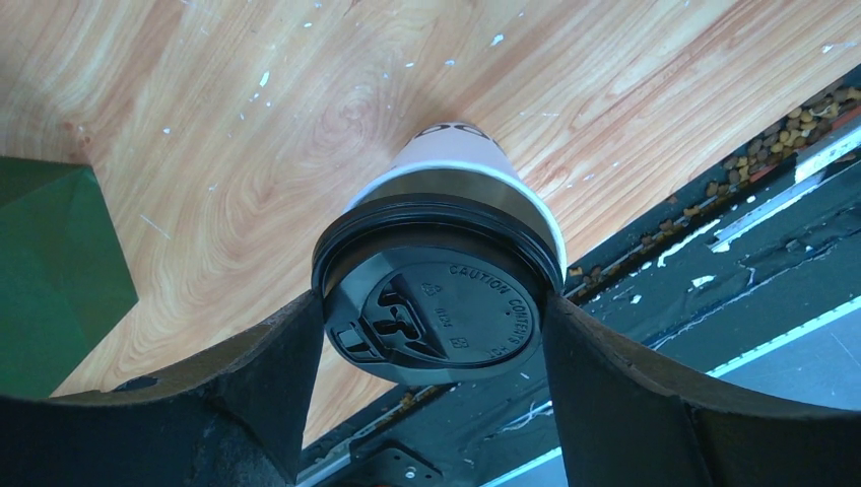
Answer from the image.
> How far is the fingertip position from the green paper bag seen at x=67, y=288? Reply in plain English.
Straight-line range from the fingertips to the green paper bag seen at x=67, y=288: 24.3 cm.
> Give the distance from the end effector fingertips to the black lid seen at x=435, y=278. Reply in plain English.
The separation between the fingertips and the black lid seen at x=435, y=278 measures 1.2 cm.
